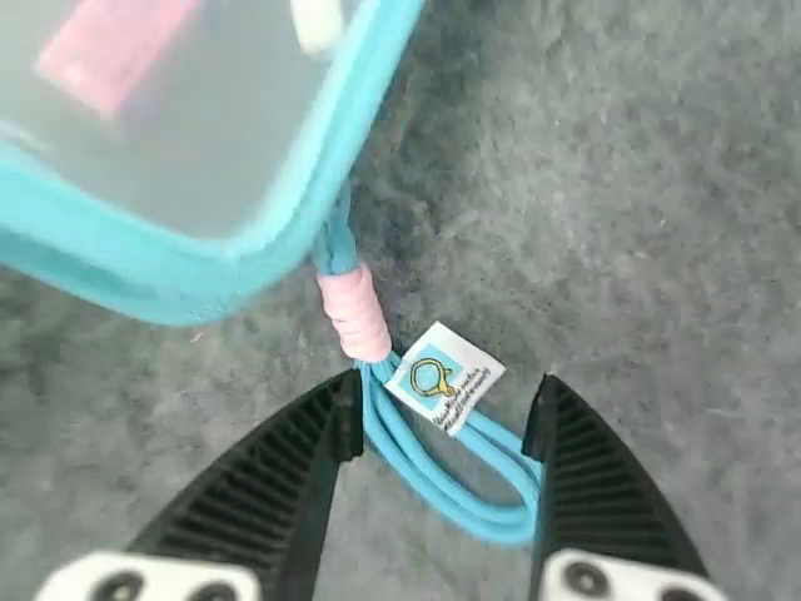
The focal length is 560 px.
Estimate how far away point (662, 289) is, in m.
0.193
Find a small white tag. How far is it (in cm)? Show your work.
Pixel: (443, 376)
Edge pixels: (418, 411), (469, 343)
Size in pixels = √((469 - 418)² + (411 - 343)²) = 85 px
True size ≈ 2.8 cm
Distance from the camera = focal length × true size / size in pixels = 560 × 2.8 / 85 = 18.4 cm
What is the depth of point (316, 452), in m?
0.105
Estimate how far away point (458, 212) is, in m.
0.184
